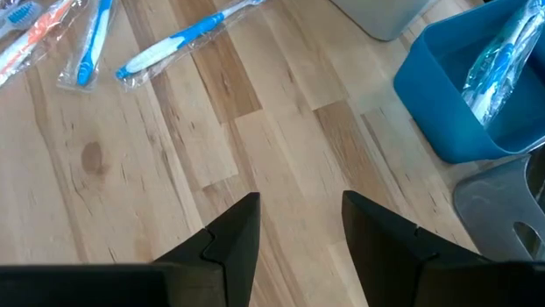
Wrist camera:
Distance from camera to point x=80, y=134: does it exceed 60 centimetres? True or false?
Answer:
False
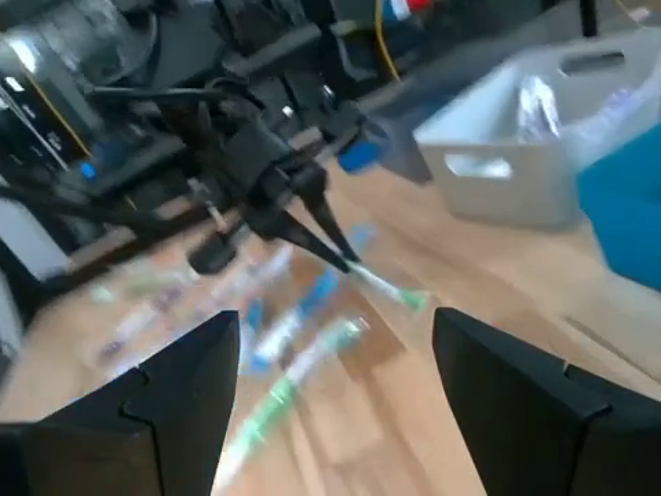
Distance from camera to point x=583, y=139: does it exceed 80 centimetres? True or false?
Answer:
False
